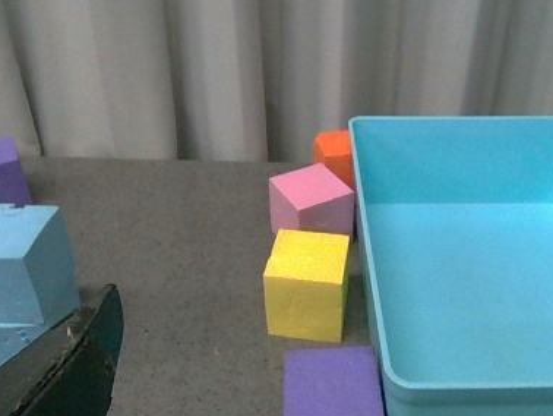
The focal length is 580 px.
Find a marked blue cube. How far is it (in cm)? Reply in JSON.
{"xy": [6, 261], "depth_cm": 37.4}
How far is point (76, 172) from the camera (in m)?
0.70
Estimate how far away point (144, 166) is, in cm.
71.1
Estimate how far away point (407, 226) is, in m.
0.59
